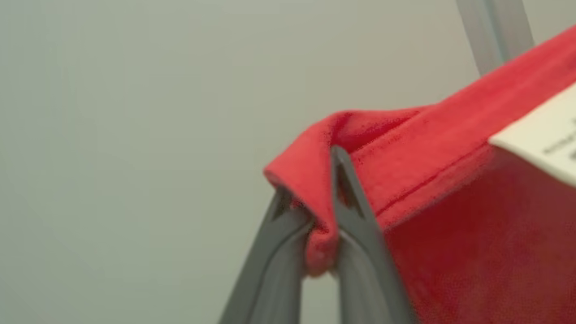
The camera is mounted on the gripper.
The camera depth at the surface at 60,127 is 50.1cm.
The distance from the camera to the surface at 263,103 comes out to 48.5cm.
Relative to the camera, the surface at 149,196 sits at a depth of 50.9cm.
